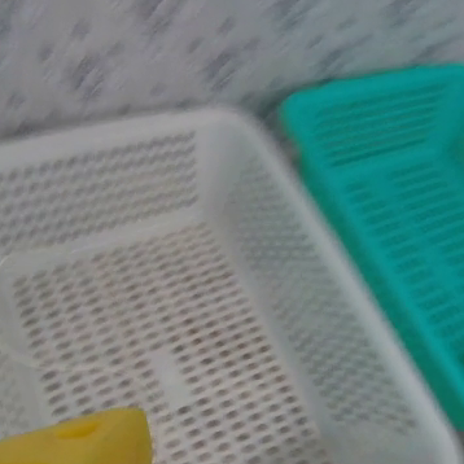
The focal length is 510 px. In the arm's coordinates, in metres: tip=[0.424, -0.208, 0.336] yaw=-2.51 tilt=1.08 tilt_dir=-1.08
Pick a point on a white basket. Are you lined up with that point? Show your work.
White basket: at (148, 263)
Going straight down, the gripper lands: below the picture
Offset right in the picture ≈ -0.075 m
Offset up in the picture ≈ 0.219 m
Picture right, in the arm's axes = (cos(yaw), sin(yaw)) = (cos(-2.51), sin(-2.51)) = (-0.807, -0.590)
Picture up, in the arm's axes = (-sin(yaw), cos(yaw)) = (0.590, -0.807)
Move = offset right * picture right + offset up * picture up = -0.075 * (-0.807, -0.590) + 0.219 * (0.590, -0.807) = (0.190, -0.132) m
Goal = tip + move = (0.424, -0.208) + (0.190, -0.132) = (0.614, -0.340) m
Distance to move = sqrt(0.190^2 + (-0.132)^2) = 0.231 m
Lined up (within 0.02 m)? 0.231 >= 0.02, so no
